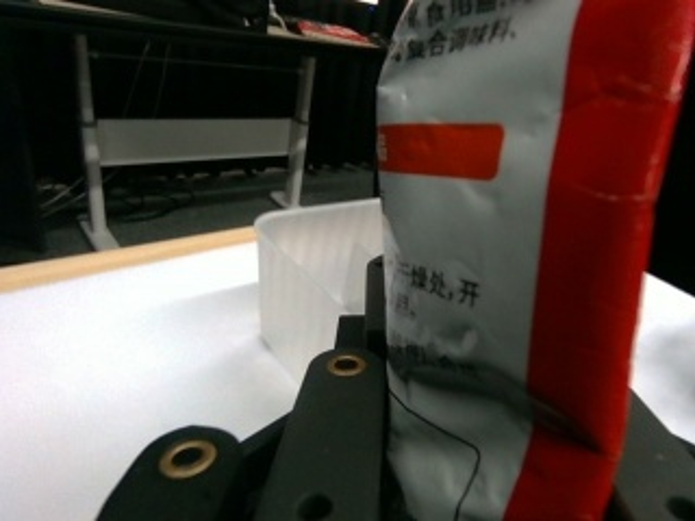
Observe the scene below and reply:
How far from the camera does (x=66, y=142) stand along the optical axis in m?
1.552

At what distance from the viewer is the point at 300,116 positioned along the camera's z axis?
1.853 meters

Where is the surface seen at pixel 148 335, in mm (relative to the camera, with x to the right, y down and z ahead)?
(-135, 52, 337)

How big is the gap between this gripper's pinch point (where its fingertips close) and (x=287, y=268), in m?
0.176

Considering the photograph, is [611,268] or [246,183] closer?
[611,268]

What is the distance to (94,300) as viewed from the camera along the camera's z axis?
0.360 m

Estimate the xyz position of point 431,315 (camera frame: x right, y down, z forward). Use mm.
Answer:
(12, 8, 66)

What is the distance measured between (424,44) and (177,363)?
0.299 metres

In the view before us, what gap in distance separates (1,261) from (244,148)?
0.850 metres

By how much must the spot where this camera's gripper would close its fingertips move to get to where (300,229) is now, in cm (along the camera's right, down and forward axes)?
(-5.2, -3.0, 22.9)

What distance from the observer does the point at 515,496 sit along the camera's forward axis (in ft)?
0.189

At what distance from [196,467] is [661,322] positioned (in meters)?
0.527

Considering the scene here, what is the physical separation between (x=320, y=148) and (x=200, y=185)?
61.2 cm

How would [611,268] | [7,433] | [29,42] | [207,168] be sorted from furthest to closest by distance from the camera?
[207,168], [29,42], [7,433], [611,268]

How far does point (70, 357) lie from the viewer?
12.26 inches

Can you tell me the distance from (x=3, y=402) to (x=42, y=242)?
120.8cm

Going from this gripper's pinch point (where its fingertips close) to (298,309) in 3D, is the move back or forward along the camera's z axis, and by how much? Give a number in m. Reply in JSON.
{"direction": "forward", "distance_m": 0.170}

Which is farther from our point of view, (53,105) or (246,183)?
(246,183)

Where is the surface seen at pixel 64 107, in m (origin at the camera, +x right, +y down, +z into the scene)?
(-0.839, -0.457, 1.482)

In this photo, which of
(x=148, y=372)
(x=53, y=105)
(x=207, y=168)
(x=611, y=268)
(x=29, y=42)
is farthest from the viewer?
(x=207, y=168)

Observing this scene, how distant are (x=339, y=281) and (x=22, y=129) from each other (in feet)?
3.668

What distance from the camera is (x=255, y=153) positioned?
6.237 feet

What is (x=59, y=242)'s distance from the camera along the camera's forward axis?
1.572 meters

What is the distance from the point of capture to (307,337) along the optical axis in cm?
28.3

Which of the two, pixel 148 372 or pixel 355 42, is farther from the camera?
pixel 355 42

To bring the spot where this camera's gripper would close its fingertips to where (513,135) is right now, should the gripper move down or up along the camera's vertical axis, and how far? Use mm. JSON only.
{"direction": "up", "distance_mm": 22}

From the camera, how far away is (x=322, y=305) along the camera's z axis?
10.12 inches
